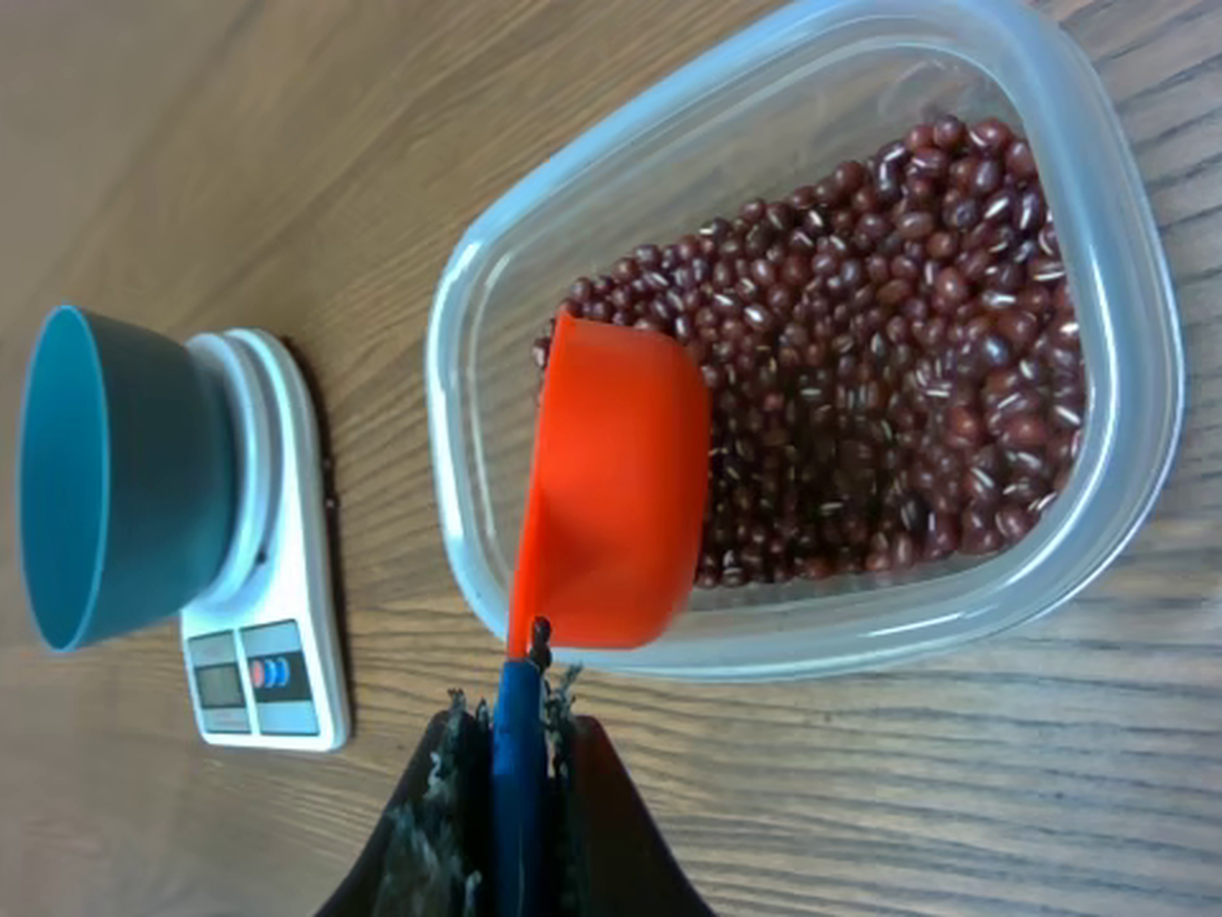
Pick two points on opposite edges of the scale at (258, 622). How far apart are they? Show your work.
True span ≈ 21.1 cm
Edge pixels: (229, 332), (273, 748)
Apparent span = √((273 - 229)² + (748 - 332)²) = 418 px
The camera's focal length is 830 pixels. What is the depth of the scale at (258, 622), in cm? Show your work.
Distance = focal length · true span / apparent span = 830 · 21.1 / 418 = 41.9 cm
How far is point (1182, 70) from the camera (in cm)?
16.7
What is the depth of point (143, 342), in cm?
38.2
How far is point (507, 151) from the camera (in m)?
0.321
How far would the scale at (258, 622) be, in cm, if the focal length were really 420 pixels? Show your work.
Distance = focal length · true span / apparent span = 420 · 21.1 / 418 = 21.2 cm
